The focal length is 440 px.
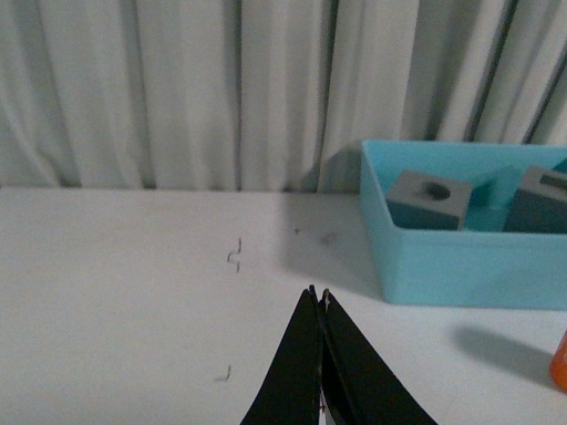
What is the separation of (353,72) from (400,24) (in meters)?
0.08

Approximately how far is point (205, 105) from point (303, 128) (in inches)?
5.65

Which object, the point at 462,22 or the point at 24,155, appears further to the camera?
the point at 24,155

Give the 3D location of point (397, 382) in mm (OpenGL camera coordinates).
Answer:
(18, -28, -73)

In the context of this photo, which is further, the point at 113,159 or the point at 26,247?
the point at 113,159

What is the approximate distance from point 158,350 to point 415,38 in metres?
0.49

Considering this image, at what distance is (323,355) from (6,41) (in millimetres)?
648

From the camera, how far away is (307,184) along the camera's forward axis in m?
0.70

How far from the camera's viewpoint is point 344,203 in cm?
67.8

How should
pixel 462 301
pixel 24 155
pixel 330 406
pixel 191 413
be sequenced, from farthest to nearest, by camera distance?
pixel 24 155, pixel 462 301, pixel 191 413, pixel 330 406

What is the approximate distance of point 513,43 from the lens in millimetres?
578

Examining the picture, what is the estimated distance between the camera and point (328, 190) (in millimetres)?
701

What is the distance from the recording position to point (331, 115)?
0.61 meters

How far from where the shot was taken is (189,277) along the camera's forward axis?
52.3 centimetres

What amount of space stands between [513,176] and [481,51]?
0.19 m

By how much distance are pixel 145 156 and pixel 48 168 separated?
157 millimetres

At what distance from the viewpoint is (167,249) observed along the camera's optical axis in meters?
0.56

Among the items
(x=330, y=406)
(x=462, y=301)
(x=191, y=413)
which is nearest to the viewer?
(x=330, y=406)

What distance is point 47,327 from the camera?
44.8cm

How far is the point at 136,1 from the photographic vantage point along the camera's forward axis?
20.96 inches

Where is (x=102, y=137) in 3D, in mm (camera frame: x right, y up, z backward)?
(-265, 109, -633)

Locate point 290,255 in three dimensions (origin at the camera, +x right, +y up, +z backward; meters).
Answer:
(0.009, -0.054, -0.563)

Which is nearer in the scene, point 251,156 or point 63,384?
point 63,384
